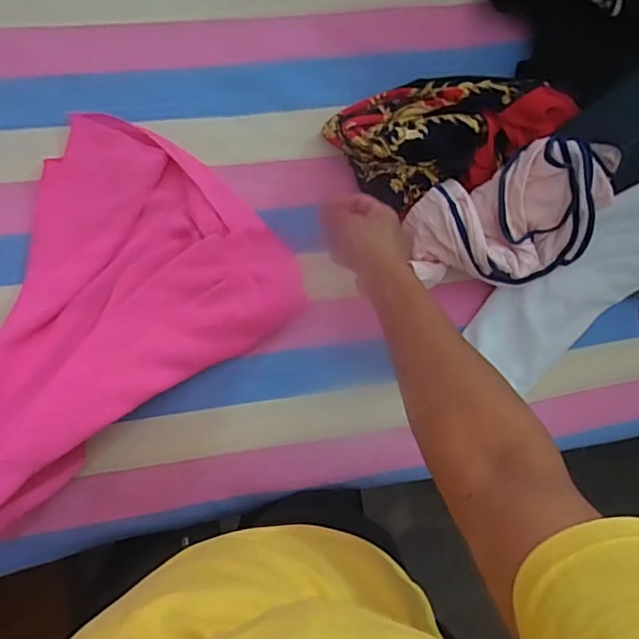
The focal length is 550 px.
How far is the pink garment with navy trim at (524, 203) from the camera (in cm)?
61.6
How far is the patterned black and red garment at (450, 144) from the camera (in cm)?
62.3
